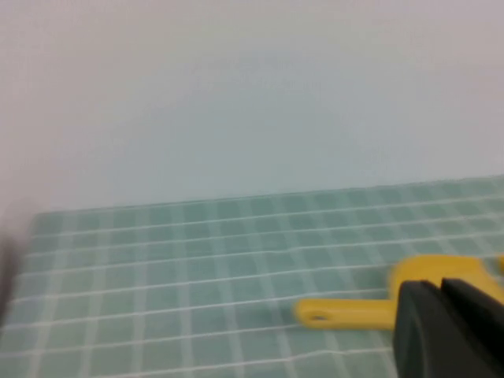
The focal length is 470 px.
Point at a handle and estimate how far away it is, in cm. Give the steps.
Position in the image: (316, 313)
Edges: (345, 299), (345, 328)
Size in pixels = 328 - 299 = 29 px
Actual size ≈ 2.9 cm
Distance from the camera = focal length · actual size / size in pixels = 470 · 2.9 / 29 = 47.0 cm
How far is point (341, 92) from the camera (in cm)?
67.3
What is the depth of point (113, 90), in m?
0.624
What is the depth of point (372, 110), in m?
0.697
